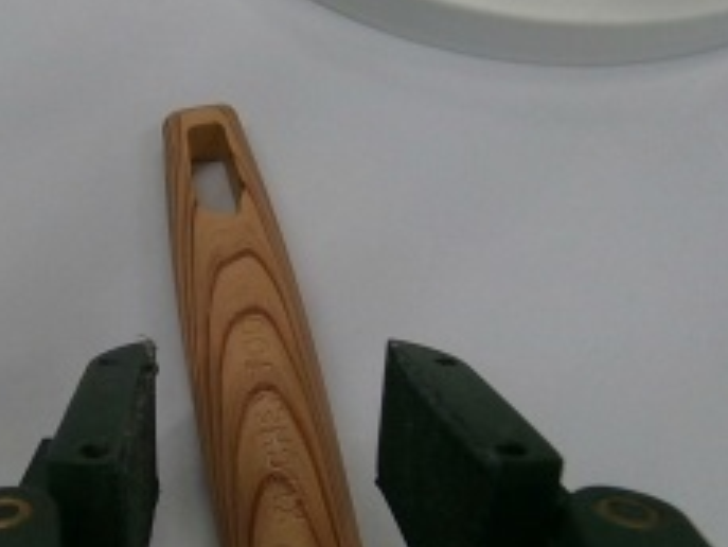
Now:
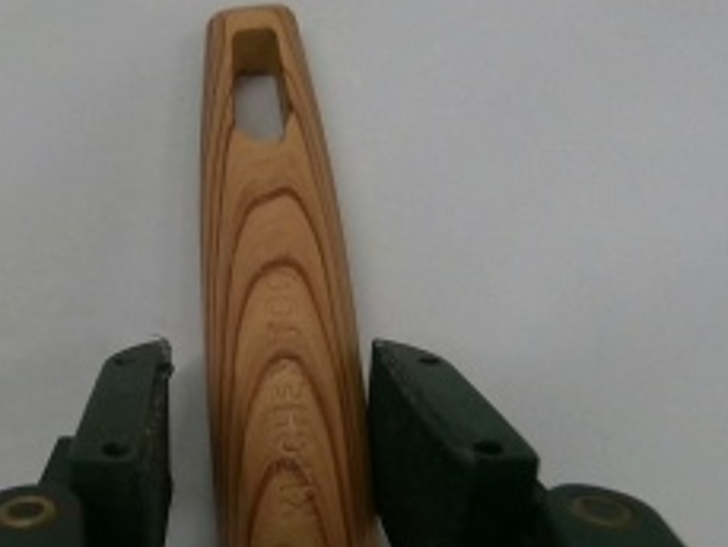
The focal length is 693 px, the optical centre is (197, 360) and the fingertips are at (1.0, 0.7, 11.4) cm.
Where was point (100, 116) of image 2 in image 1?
[66, 202]
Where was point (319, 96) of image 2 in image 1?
[265, 179]
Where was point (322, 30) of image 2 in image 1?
[264, 133]
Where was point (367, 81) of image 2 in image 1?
[304, 177]
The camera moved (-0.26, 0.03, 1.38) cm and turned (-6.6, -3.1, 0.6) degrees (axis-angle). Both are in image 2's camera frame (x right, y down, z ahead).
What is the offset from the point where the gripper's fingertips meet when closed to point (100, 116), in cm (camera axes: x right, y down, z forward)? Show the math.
Match in image 1: (66, 202)
Lens distortion: small
With the camera's turn undone = (66, 202) rotated by (6.6, 3.1, -0.6) degrees = (99, 118)
Parallax in y = 118 - 116 = 2 px, too small to triangulate
Depth ≈ 12.4 cm
Right of the camera = (x - centre x) × depth / focal length = (100 - 197) × 12.4 / 693 = -1.7 cm
Down from the camera = (y - centre y) × depth / focal length = (116 - 360) × 12.4 / 693 = -4.4 cm
Offset = (right, down, depth) - fingertips = (-1.7, -4.4, 12.4) - (1.0, 0.7, 11.4) = (-2.7, -5.1, 1.0) cm
Would closing now pinch that exact spot? no
